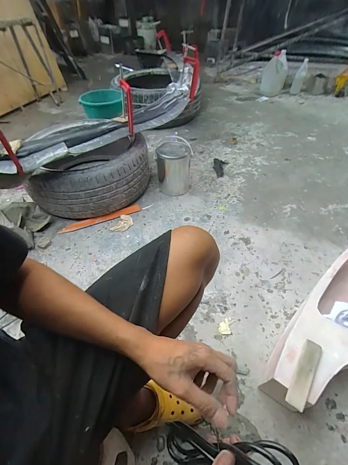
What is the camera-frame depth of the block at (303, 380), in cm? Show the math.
Edge pixels: (314, 342), (293, 407)
Actual size across the line of sight ≈ 15.1 cm
Size in the image = sqrt((314 - 293)^2 + (407 - 342)^2) = 68 px
Focal length ≈ 240 px
Distance = focal length * actual size / size in the image = 240 * 15.1 / 68 = 53.3 cm
